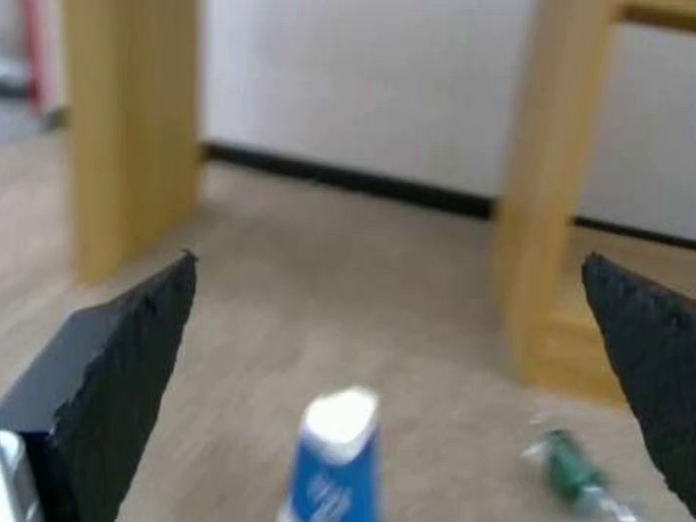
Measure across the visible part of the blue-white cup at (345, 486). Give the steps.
Actual size ≈ 8.0 cm
Endpoints: (289, 490), (377, 485)
Apparent size = sqrt((377 - 289)^2 + (490 - 485)^2) = 88 px
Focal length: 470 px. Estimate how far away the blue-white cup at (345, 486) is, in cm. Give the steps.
Depth = focal length * actual size / apparent size = 470 * 8.0 / 88 = 42.7 cm
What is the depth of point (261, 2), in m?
1.222
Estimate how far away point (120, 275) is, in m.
0.779
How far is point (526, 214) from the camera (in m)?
0.758
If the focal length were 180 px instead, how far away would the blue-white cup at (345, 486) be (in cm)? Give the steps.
Depth = focal length * actual size / apparent size = 180 * 8.0 / 88 = 16.4 cm
